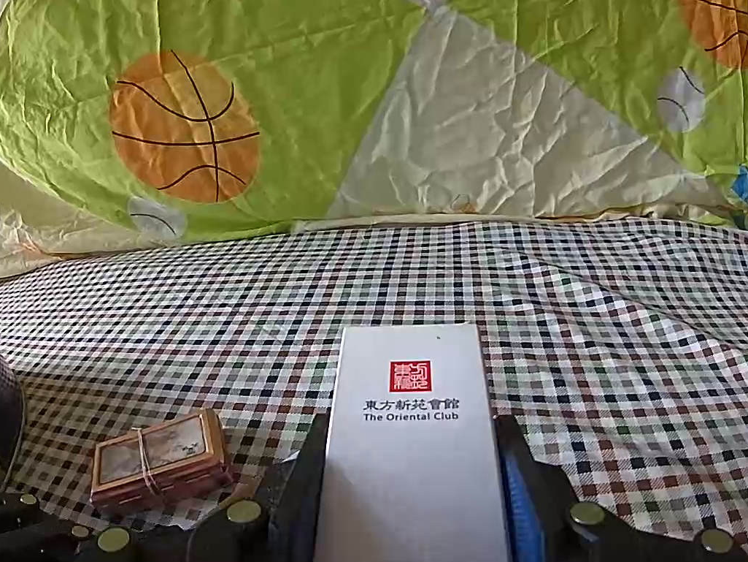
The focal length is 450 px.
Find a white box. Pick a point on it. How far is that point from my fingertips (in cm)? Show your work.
Where the fingertips would meet: pixel (415, 434), depth ≈ 12.9 cm
White box: pixel (412, 528), depth ≈ 8.7 cm
Ahead = object depth - fingertip depth = 8.7 - 12.9 = -4.2 cm
Right of the fingertips ≈ -0.1 cm
Down from the fingertips ≈ 0.9 cm
Straight-line distance = sqrt(ahead^2 + right^2 + down^2) = sqrt((-4.2)^2 + (-0.1)^2 + 0.9^2) = 4.3 cm
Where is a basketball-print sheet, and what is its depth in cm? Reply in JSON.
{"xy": [128, 26], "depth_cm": 28.9}
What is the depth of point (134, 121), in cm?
34.1
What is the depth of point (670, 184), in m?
0.398
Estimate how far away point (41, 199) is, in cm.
38.2
